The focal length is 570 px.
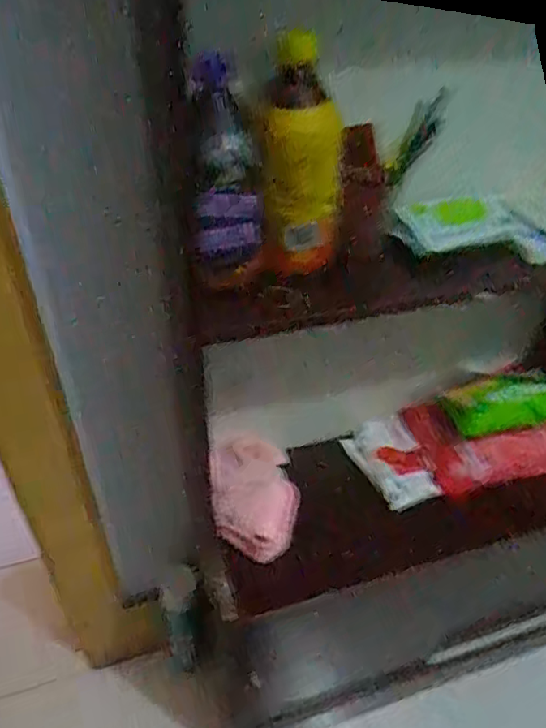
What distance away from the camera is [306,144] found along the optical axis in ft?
1.791

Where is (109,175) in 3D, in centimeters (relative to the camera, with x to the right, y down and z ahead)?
(-10.9, -12.6, 38.6)

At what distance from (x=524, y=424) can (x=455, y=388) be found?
0.119m

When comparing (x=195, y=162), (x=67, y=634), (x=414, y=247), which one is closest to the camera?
(x=195, y=162)

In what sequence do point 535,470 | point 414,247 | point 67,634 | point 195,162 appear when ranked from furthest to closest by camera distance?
1. point 535,470
2. point 67,634
3. point 414,247
4. point 195,162

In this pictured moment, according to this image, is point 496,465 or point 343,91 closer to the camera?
point 343,91

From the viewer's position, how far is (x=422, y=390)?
934mm

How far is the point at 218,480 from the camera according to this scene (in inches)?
30.38

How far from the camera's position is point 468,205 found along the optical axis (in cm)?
66.7

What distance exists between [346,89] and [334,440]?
578 millimetres

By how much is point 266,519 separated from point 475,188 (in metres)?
0.504

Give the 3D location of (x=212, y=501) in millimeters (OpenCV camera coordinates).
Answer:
(-80, 183, 766)

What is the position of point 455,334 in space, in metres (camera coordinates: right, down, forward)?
(0.279, -0.044, 0.879)

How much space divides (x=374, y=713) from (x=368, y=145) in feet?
3.761

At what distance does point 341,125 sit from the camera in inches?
21.49

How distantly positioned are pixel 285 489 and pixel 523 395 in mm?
381

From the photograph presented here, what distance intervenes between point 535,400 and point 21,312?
71.6 centimetres

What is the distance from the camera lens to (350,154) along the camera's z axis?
580 mm

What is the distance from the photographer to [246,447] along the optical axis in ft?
2.707

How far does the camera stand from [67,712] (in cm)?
77.0

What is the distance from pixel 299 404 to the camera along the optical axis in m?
0.878

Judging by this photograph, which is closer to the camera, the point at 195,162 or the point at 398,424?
the point at 195,162

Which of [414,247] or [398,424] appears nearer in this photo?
[414,247]
